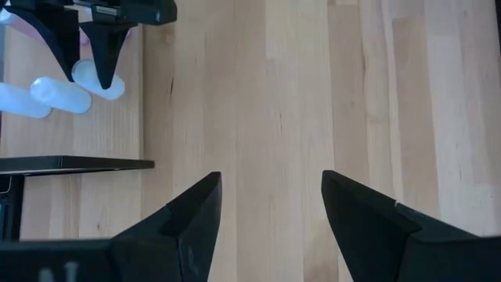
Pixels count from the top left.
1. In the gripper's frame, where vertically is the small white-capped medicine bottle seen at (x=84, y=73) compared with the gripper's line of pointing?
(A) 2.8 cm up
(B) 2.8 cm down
(A)
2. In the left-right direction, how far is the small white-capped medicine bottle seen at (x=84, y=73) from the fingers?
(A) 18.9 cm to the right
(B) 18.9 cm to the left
(B)
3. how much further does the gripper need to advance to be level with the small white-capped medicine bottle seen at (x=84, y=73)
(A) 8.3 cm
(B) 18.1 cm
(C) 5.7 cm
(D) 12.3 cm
(B)
